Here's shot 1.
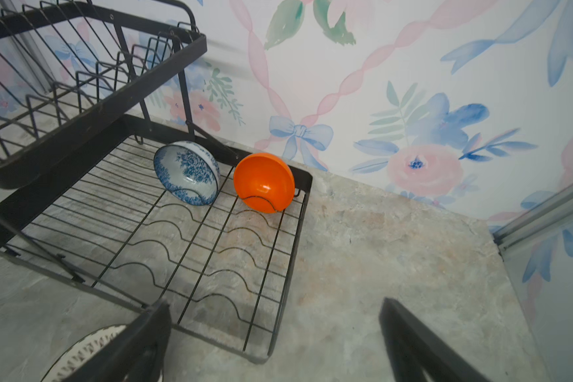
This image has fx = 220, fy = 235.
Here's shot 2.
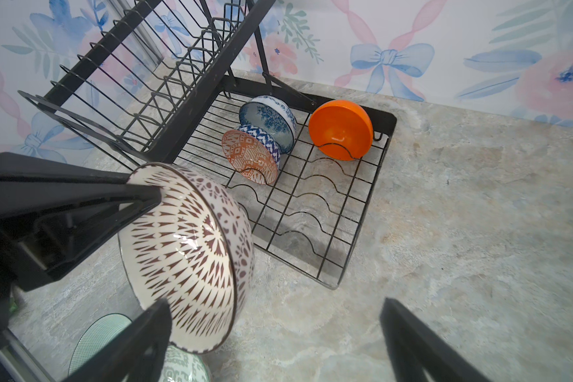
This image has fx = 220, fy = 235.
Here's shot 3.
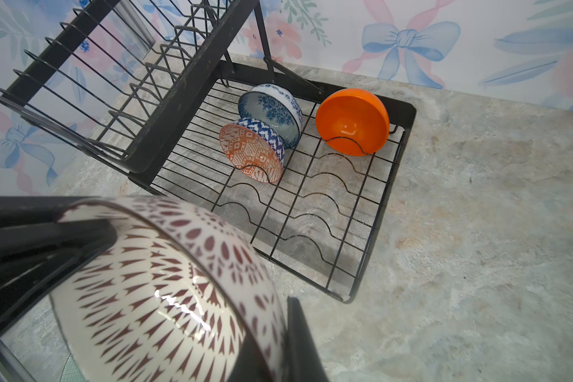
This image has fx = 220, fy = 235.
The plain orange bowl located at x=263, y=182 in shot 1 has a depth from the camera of 41.3 centimeters.
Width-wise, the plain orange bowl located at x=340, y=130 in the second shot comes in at 11.1 centimeters.
